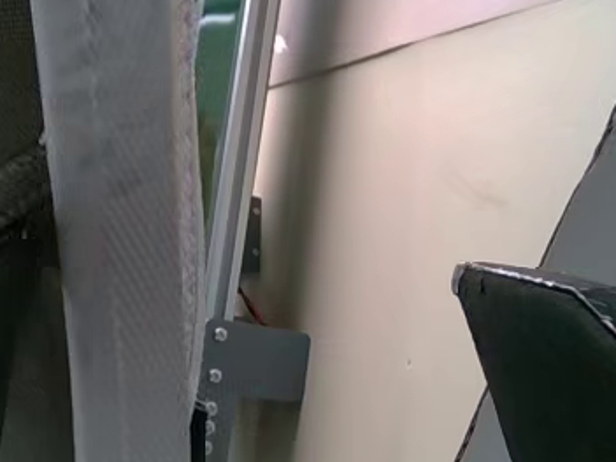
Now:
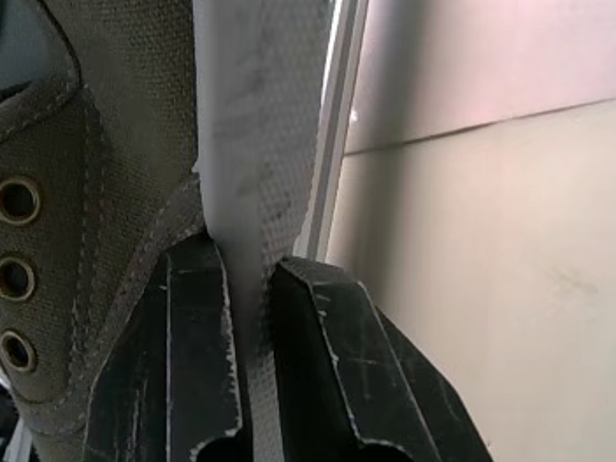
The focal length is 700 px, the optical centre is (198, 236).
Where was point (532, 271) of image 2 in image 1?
[448, 190]
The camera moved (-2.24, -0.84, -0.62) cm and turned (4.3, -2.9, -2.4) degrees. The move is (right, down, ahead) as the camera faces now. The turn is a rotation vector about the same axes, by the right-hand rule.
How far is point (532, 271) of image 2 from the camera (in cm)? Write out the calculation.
Same point in image 1: (448, 190)
Lens distortion: small
Corrected for the turn = (448, 190) rotated by (-4.3, 2.9, 2.4) degrees = (489, 254)
Parallax in x = 489 - 532 = -43 px
Pixels from centre = 489 - 198 = 291 px
Depth = (focal length · move right - pixels from centre · move ahead) / parallax = (700 · (-2.24) - 291 · (-0.62)) / (-43) = (-1568 - (-180.42)) / (-43) = -1387.58 / (-43) = 32.3 cm
